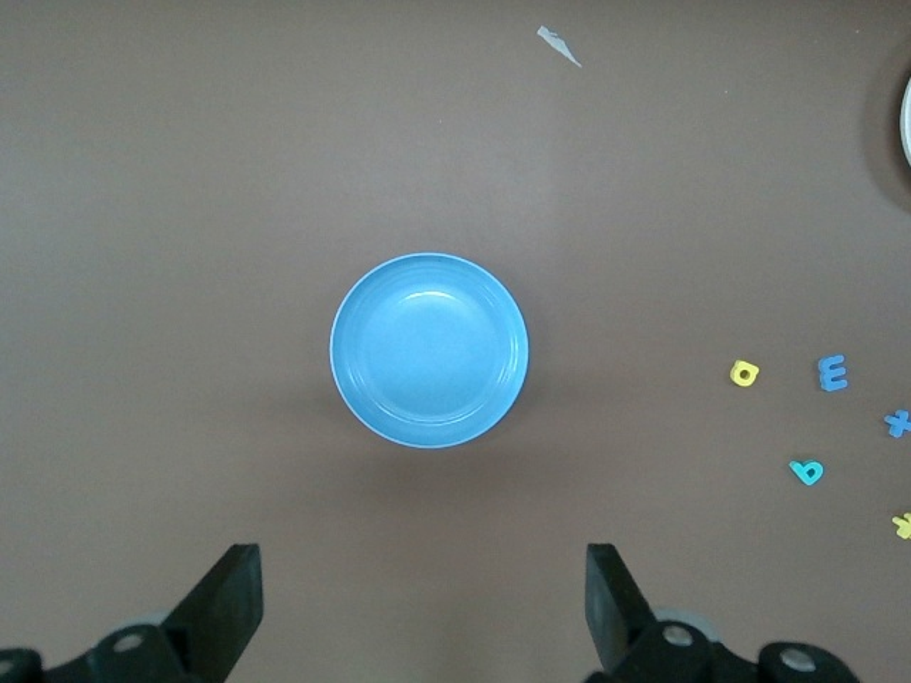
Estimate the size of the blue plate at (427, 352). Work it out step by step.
Physical size ~ 19.9 cm
Opposite edges: (329, 351), (528, 351)
Size in pixels = 528 - 329 = 199 px
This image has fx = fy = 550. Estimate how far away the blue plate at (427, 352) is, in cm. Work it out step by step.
Depth = focal length * physical size / size in pixels = 550 * 19.9 / 199 = 55.0 cm
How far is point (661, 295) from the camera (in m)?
0.572
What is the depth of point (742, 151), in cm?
55.3
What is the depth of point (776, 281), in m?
0.573
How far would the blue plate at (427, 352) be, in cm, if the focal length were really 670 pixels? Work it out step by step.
Depth = focal length * physical size / size in pixels = 670 * 19.9 / 199 = 67.0 cm
